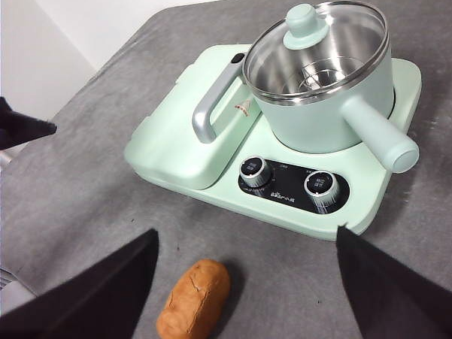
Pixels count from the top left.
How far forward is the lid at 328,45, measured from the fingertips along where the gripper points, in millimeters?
Approx. 279 millimeters.
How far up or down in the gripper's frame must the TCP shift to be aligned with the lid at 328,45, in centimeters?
5.2 centimeters up.
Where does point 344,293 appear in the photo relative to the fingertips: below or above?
Below.
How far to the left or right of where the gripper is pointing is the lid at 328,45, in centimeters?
8.7 centimeters to the right.
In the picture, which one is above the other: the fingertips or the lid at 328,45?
The lid at 328,45.
